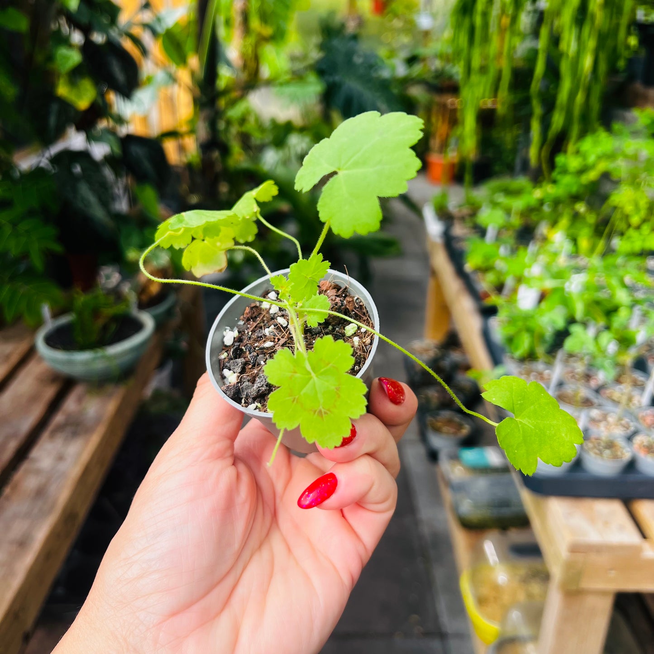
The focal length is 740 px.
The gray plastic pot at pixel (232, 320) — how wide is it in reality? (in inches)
2.3
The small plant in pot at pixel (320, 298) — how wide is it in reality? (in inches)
4.5
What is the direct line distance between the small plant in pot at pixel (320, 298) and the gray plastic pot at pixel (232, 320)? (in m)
0.045
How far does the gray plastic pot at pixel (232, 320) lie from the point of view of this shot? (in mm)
251
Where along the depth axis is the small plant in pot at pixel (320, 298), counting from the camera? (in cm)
21.8
